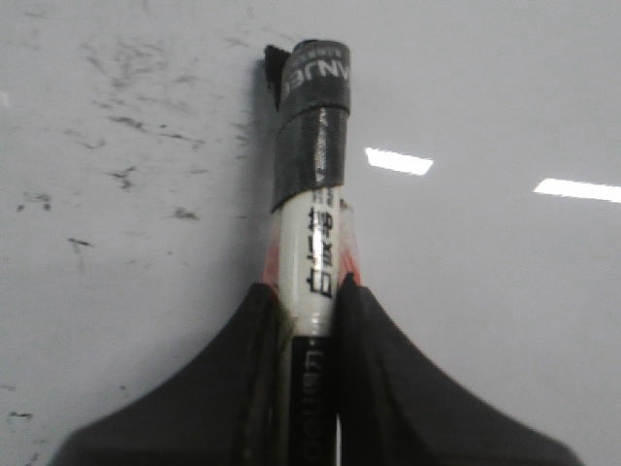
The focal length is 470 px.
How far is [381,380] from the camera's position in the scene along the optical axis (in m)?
0.08

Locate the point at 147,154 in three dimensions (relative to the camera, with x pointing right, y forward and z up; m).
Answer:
(-0.048, 0.138, 0.016)

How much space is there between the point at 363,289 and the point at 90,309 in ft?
0.26

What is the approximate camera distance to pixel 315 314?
113 millimetres

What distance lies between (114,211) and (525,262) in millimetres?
132

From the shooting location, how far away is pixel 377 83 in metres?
0.15

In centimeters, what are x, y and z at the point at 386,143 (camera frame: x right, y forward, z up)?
(2.4, 14.9, 2.1)

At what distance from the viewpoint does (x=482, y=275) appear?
158 millimetres

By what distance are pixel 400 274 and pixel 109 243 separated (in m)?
0.09

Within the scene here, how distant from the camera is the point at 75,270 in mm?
137

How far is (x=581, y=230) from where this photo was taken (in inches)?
6.48

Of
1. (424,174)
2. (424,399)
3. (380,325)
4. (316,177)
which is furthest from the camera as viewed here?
(424,174)

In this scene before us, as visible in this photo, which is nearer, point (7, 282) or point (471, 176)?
point (7, 282)

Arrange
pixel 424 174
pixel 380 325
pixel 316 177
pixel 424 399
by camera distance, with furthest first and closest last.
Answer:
pixel 424 174 → pixel 316 177 → pixel 380 325 → pixel 424 399

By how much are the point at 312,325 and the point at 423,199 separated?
2.43 inches

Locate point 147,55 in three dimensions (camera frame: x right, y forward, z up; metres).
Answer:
(-0.047, 0.137, 0.044)

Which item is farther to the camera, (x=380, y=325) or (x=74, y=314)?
(x=74, y=314)

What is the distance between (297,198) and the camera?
122mm

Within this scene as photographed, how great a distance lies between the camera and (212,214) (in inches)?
5.59

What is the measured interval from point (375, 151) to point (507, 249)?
5.6cm

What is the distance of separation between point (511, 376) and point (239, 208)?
10.8cm

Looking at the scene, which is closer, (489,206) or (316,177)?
(316,177)

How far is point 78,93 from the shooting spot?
13.4 cm
